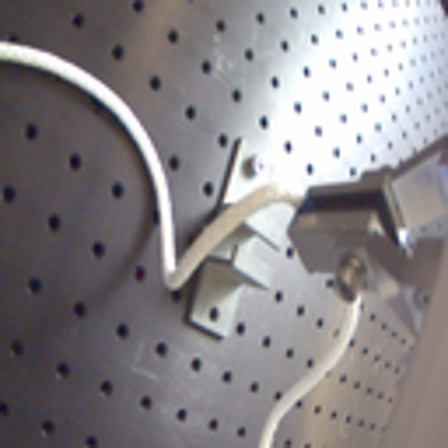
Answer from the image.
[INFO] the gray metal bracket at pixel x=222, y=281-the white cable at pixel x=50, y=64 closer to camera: the white cable
